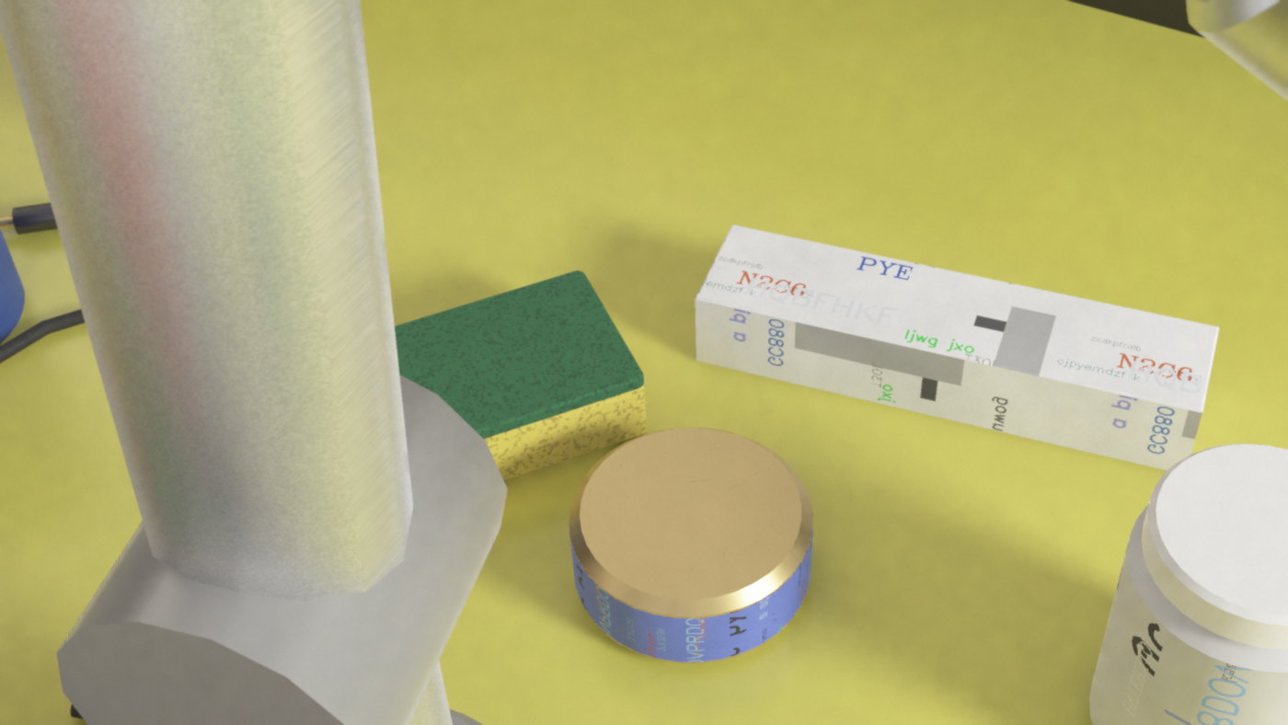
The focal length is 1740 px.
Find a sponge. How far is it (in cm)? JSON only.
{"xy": [531, 372], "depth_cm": 65.7}
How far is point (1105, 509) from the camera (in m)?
0.643
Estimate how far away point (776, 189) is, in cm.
77.7
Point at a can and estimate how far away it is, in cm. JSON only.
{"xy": [691, 544], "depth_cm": 59.4}
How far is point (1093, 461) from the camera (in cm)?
65.9
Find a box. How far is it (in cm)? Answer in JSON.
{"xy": [957, 346], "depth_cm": 65.5}
